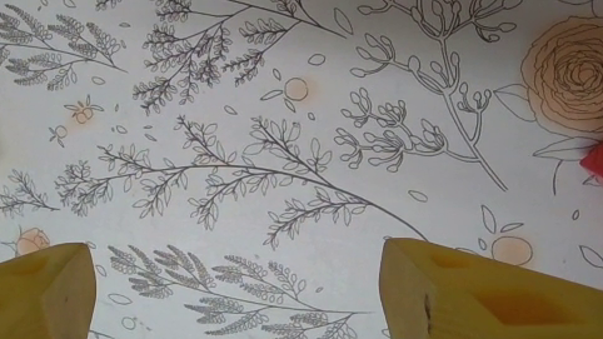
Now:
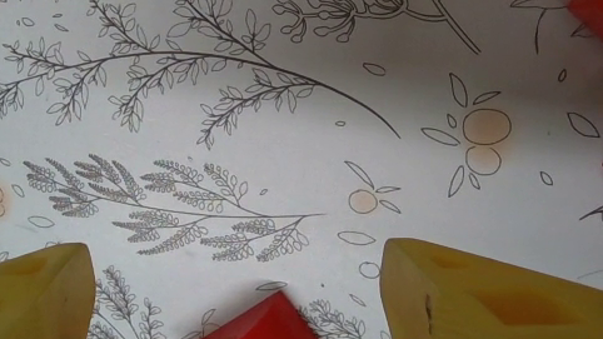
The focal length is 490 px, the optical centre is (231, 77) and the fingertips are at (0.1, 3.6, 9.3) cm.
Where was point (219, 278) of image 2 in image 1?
out of view
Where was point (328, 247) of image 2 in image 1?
out of view
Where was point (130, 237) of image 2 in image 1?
[199, 318]
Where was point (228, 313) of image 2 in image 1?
out of view
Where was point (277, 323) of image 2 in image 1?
out of view
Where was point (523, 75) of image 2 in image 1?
[543, 212]
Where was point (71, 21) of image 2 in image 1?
[160, 133]
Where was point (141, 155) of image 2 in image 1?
[214, 250]
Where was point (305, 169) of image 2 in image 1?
[356, 273]
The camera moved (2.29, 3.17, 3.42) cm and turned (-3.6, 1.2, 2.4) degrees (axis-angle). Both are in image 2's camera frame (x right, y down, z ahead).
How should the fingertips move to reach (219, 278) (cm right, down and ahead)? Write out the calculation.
In image 1: out of view, so can't triangulate
Depth ≈ 16.9 cm
Right of the camera = (x - centre x) * depth / focal length = (219 - 231) * 16.9 / 490 = -0.4 cm
Down from the camera = (y - centre y) * depth / focal length = (278 - 77) * 16.9 / 490 = 6.9 cm
From the fingertips = (right, down, depth) - fingertips = (-0.4, 6.9, 16.9) - (0.1, 3.6, 9.3) = (-0.5, 3.3, 7.6) cm
Would closing now pinch that exact spot? no
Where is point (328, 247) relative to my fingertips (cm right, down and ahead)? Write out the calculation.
In image 1: out of view, so can't triangulate
Depth ≈ 15.7 cm
Right of the camera = (x - centre x) * depth / focal length = (328 - 231) * 15.7 / 490 = 3.1 cm
Down from the camera = (y - centre y) * depth / focal length = (247 - 77) * 15.7 / 490 = 5.4 cm
From the fingertips = (right, down, depth) - fingertips = (3.1, 5.4, 15.7) - (0.1, 3.6, 9.3) = (3.0, 1.8, 6.4) cm
Would closing now pinch that exact spot? no
